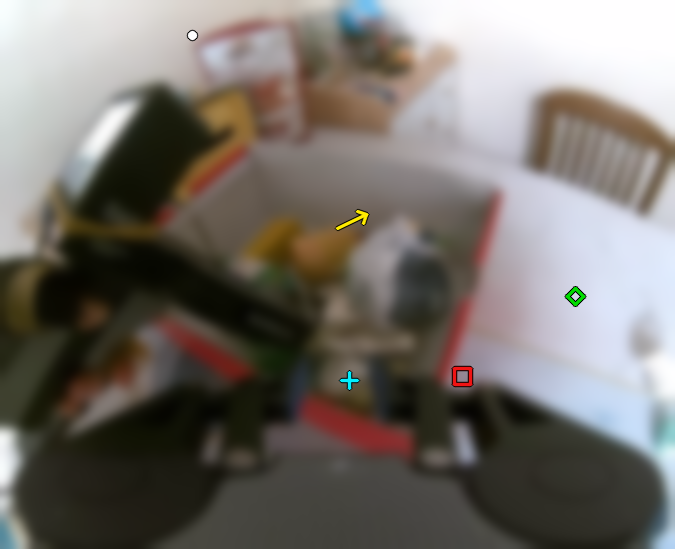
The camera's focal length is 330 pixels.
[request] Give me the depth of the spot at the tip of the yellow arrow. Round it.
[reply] 35 cm.
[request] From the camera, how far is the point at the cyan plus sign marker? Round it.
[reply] 25 cm.
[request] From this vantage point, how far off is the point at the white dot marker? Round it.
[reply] 48 cm.
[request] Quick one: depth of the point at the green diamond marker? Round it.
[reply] 28 cm.
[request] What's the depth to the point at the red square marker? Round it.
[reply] 26 cm.
